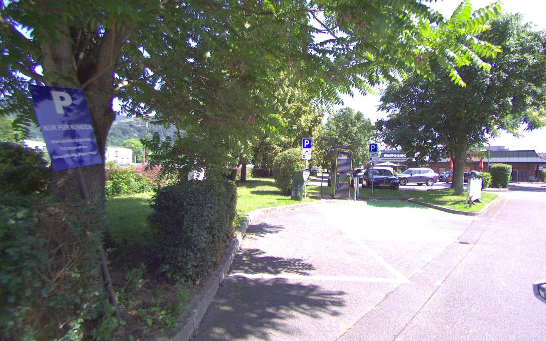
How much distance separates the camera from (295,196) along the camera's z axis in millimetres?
11619

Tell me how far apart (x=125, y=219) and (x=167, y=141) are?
6.59ft

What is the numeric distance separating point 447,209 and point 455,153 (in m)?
6.05

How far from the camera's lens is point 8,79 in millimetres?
3419

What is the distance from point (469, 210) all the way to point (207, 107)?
33.2 feet

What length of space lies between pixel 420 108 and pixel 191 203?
43.5 ft

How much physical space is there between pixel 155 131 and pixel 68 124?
382 cm

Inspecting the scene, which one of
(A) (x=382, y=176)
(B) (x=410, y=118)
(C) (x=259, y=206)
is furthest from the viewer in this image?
(A) (x=382, y=176)

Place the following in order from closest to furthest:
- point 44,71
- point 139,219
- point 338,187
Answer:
1. point 44,71
2. point 139,219
3. point 338,187

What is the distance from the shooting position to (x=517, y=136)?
19.4 meters

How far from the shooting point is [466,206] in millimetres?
10577

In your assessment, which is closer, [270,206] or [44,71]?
[44,71]

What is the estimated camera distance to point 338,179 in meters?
12.8

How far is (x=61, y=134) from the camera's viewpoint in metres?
2.10

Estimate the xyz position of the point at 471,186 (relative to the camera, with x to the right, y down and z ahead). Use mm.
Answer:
(8413, 582, 12019)

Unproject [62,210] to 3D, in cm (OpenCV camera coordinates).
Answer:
(-229, 39, 301)

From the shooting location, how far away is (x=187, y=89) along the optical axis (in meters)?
4.07

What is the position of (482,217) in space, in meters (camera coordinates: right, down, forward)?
(6.99, 1.45, 9.45)

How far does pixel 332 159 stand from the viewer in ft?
42.1

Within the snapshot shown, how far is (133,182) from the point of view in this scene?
11635 millimetres

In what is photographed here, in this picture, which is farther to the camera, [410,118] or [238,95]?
[410,118]

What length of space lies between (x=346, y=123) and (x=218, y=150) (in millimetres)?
26457

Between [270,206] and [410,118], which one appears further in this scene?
[410,118]
